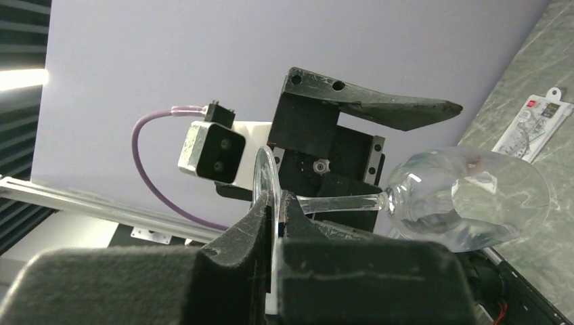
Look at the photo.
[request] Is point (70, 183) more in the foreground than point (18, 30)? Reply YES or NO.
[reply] YES
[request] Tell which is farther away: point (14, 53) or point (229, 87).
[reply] point (14, 53)
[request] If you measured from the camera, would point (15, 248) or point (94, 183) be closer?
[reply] point (94, 183)
